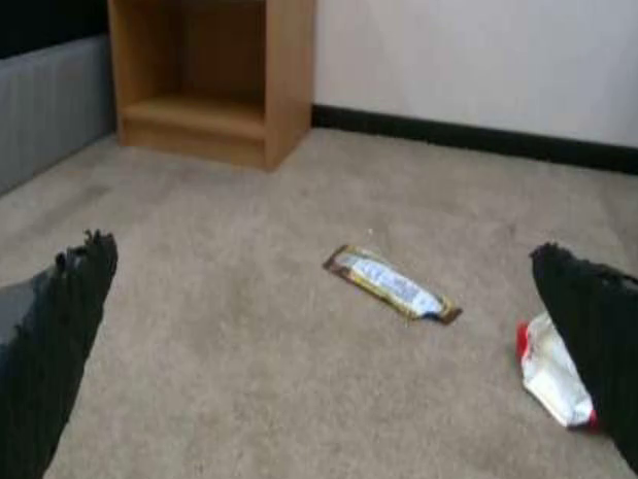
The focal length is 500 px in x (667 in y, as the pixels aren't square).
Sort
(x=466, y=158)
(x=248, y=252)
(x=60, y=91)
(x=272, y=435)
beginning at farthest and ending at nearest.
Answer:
(x=466, y=158) → (x=60, y=91) → (x=248, y=252) → (x=272, y=435)

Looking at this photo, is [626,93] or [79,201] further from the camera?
[626,93]

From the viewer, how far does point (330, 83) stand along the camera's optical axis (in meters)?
1.346

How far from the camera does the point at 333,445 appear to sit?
523 mm

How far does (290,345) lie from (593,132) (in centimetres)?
92.2

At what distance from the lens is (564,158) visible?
1240 millimetres

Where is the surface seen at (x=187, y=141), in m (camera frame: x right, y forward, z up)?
(-0.306, 1.143, 0.170)

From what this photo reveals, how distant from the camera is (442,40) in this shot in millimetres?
1248

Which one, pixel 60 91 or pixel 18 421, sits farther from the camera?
pixel 60 91

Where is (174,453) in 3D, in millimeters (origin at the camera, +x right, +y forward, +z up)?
(-147, 496, -164)

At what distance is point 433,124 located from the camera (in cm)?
129.8

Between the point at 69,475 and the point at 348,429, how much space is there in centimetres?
28.5

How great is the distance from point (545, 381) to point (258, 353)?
341 mm

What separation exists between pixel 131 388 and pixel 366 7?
3.183 feet

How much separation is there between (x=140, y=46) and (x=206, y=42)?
0.674 ft

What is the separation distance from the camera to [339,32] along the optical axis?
1310mm

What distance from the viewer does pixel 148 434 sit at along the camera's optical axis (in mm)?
514

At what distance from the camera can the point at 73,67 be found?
1.086 metres

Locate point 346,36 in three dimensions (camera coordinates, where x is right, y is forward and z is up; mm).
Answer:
(69, 1305, 391)

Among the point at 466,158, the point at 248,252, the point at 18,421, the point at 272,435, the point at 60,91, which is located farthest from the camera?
the point at 466,158

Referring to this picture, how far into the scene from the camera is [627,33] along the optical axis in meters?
1.143

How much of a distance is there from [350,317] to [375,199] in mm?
363

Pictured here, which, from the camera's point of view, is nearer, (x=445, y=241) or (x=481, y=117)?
(x=445, y=241)
